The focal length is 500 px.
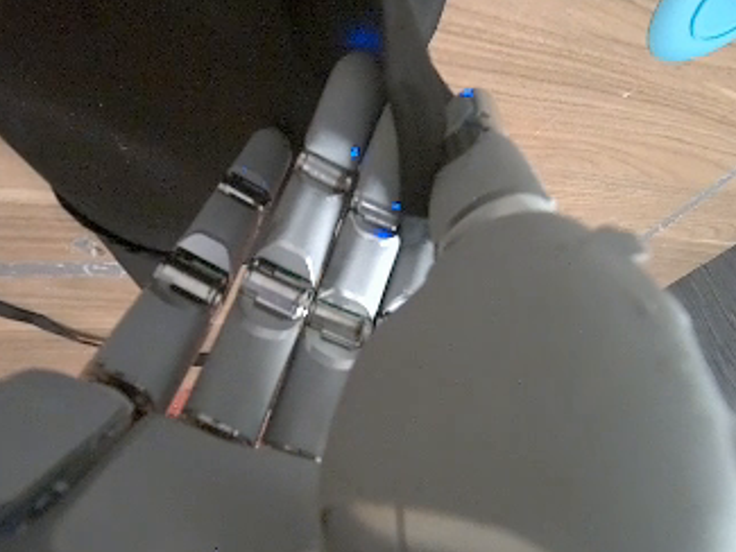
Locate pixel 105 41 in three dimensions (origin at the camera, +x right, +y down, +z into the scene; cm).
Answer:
(-12.2, -9.9, 23.7)

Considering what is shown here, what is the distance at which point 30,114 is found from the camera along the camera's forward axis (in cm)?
25.4

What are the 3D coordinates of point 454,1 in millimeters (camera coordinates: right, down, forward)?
(45, -137, 294)

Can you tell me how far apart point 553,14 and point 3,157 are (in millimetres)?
329

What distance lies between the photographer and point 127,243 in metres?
0.349

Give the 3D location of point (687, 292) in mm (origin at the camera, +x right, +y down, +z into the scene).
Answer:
(1183, 70, 1962)

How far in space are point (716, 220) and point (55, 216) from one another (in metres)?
0.716

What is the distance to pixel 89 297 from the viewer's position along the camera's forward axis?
412 millimetres

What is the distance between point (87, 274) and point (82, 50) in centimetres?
19.8

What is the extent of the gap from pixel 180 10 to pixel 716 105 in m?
0.434

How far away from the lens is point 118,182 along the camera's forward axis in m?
0.298

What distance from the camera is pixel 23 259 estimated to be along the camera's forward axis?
351 mm

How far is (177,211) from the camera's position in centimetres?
32.3

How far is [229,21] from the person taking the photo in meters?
0.233

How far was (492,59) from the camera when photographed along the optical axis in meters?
0.337

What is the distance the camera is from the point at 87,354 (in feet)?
1.590
